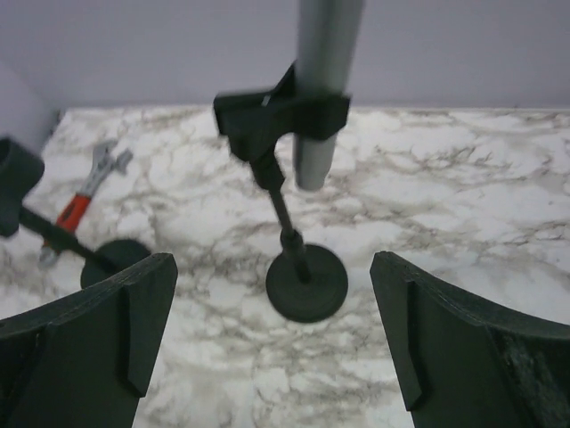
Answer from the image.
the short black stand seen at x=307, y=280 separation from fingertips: 0.308 metres
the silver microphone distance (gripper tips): 0.123 metres
